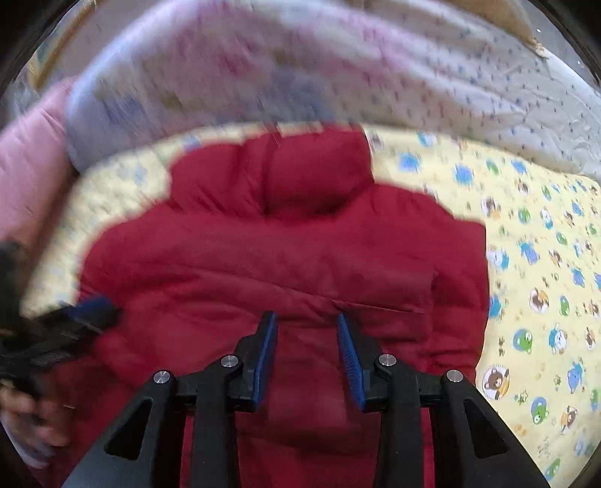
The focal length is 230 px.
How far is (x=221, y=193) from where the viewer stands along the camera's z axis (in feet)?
0.789

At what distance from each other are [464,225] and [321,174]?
0.140m

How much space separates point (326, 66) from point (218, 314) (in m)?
0.315

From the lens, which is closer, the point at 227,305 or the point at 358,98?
the point at 227,305

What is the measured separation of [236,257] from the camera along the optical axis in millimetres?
132

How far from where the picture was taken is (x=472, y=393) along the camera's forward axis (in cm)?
5.0

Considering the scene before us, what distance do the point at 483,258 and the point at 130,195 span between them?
517mm

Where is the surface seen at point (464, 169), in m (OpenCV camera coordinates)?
(0.207, -0.113, 0.232)

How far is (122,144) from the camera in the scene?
35.5 cm

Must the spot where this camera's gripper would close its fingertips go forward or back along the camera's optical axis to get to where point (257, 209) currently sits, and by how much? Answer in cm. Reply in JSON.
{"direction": "forward", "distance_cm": 10.1}

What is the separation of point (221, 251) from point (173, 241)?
0.041m

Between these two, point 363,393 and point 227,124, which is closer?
point 363,393

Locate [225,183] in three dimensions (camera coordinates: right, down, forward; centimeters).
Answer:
(-8.8, -8.3, 24.0)

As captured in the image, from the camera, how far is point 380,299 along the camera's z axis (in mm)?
116

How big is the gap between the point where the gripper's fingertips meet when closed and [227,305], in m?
0.047

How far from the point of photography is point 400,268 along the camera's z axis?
4.61 inches

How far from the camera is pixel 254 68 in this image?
9.57 inches

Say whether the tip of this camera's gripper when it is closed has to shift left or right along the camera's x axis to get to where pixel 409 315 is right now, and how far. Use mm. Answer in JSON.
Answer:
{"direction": "right", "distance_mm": 55}

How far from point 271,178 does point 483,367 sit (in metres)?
0.263

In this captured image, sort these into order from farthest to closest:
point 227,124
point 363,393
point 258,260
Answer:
point 227,124, point 258,260, point 363,393

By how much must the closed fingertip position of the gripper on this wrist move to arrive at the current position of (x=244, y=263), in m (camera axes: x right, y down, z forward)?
(-0.036, -0.033, 0.002)

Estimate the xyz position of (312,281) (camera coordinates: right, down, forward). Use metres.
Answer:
(0.005, 0.013, 0.124)

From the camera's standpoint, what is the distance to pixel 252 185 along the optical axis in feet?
0.755

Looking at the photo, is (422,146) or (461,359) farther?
(422,146)

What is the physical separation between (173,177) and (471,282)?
1.104 feet

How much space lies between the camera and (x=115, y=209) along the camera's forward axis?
0.337 metres

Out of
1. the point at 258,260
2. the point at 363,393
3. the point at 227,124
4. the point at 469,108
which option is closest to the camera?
the point at 363,393
